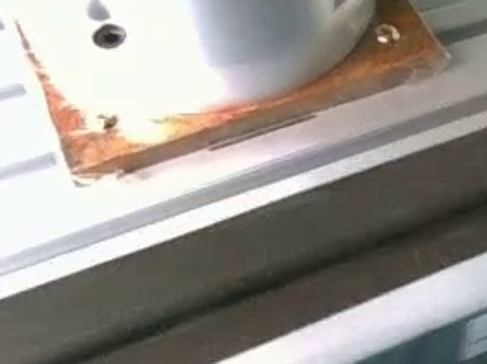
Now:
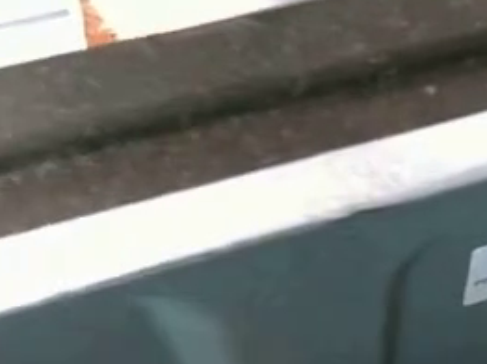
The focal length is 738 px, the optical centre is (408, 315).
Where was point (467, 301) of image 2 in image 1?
[465, 357]
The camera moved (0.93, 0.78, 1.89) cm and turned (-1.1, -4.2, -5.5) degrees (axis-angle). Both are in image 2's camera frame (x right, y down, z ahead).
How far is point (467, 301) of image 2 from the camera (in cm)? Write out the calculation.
Match in image 1: (465, 357)
Lens distortion: small
Corrected for the turn = (465, 357) rotated by (1.1, 4.2, 5.5) degrees = (516, 351)
Disparity in y = 351 − 301 = 50 px
Pixels from centre = 351 − 315 = 36 px
Depth = (focal length × move down − pixels from centre × move ahead) ÷ disparity = (738 × 0.78 − 36 × 1.89) ÷ 50 = (575.64 − 68.04) ÷ 50 = 507.6 ÷ 50 = 10.2 cm
